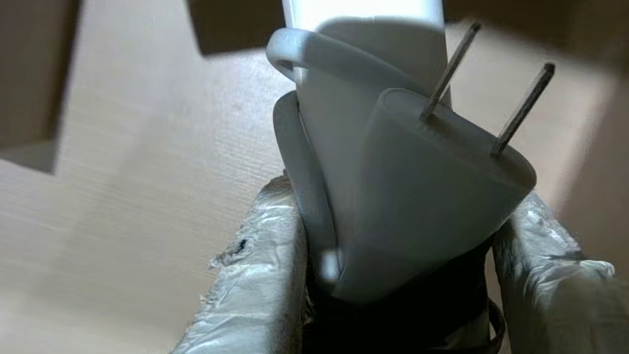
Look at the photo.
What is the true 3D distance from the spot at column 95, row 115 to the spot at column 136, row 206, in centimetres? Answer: Approx. 4.3 cm.
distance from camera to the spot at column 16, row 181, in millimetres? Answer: Approx. 229 mm.
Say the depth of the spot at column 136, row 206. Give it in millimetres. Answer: Approx. 229 mm.
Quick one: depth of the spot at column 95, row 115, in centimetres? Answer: Approx. 22.3 cm.
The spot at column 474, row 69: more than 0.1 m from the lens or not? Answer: Yes.
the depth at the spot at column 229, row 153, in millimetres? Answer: Approx. 223 mm.
